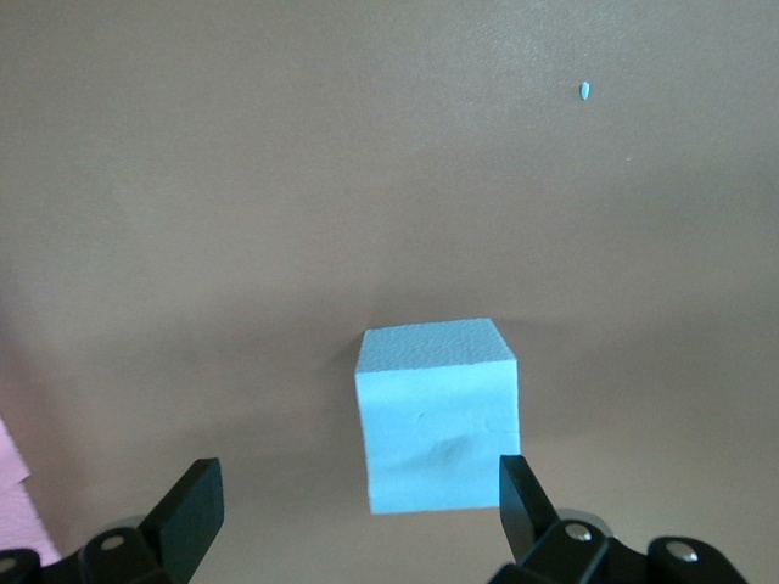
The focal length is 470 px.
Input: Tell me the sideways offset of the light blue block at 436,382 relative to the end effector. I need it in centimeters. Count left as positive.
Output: -2.7
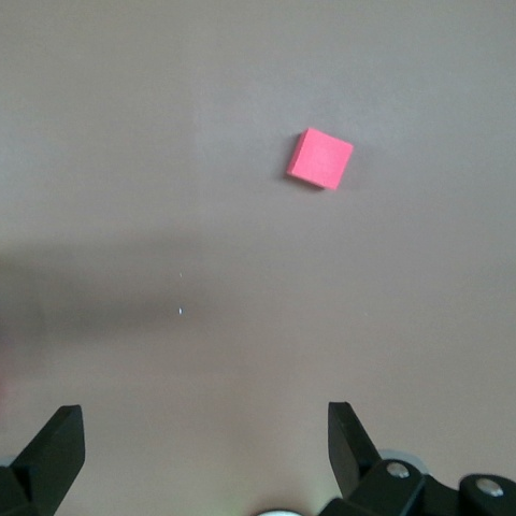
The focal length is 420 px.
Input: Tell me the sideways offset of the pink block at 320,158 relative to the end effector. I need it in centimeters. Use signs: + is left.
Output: -12.3
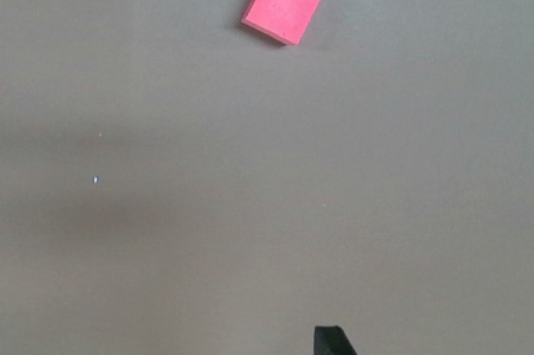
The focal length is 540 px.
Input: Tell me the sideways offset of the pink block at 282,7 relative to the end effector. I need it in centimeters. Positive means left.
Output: -10.8
